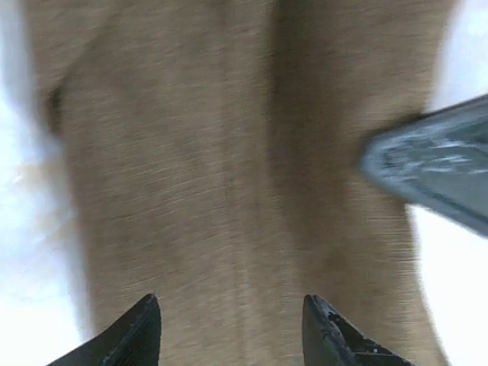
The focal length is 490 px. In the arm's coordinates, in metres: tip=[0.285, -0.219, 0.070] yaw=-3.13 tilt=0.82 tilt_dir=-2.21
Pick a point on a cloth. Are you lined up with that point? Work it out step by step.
Cloth: pixel (221, 80)
Going straight down, the gripper lands at: (169, 273)
Offset right in the picture ≈ 0.022 m
Offset up in the picture ≈ 0.070 m
Picture right, in the arm's axes = (cos(yaw), sin(yaw)) = (cos(-3.13), sin(-3.13)) = (-1.000, -0.012)
Picture up, in the arm's axes = (-sin(yaw), cos(yaw)) = (0.012, -1.000)
Move = offset right × picture right + offset up × picture up = 0.022 × (-1.000, -0.012) + 0.070 × (0.012, -1.000) = (-0.021, -0.070) m
New position = tip + move = (0.285, -0.219) + (-0.021, -0.070) = (0.264, -0.289) m
Length of the move = √((-0.021)² + (-0.070)²) = 0.073 m
Lined up (within 0.02 m)? 0.073 ≥ 0.02, so no
